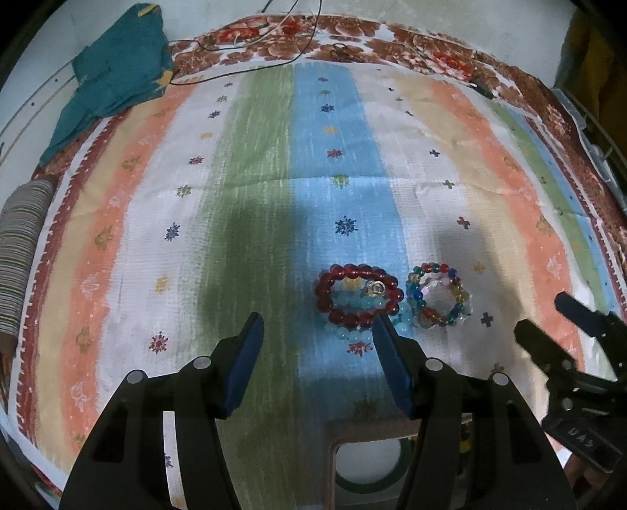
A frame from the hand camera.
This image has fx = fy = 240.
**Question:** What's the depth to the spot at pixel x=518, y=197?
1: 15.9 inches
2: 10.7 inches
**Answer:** 2

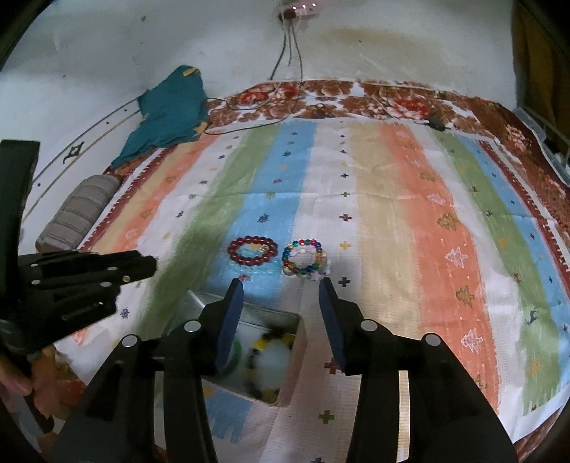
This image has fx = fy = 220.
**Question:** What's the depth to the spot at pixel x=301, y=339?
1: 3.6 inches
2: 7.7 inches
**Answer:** 2

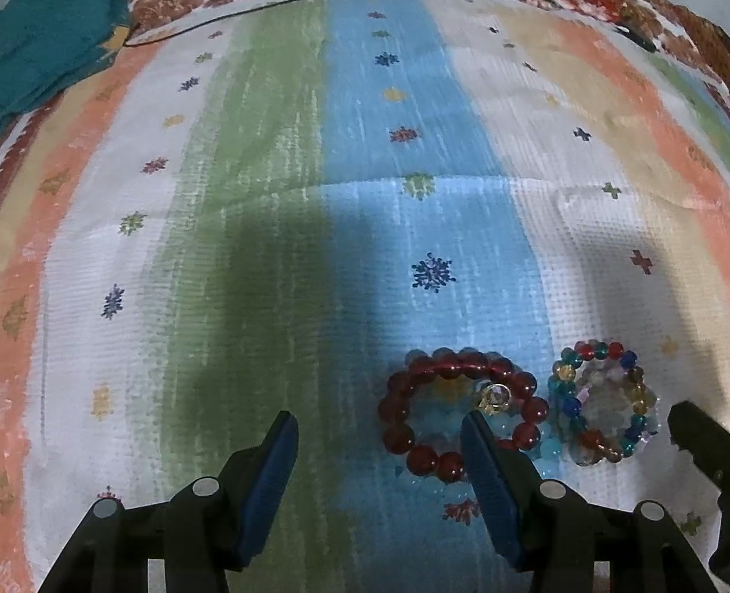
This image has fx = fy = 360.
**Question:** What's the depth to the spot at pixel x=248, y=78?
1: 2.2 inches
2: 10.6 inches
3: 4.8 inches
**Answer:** 2

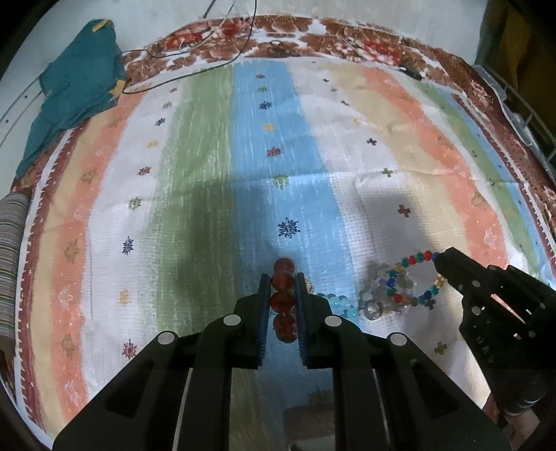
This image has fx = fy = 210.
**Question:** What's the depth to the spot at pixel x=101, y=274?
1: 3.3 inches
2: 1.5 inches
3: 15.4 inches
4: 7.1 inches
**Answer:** 4

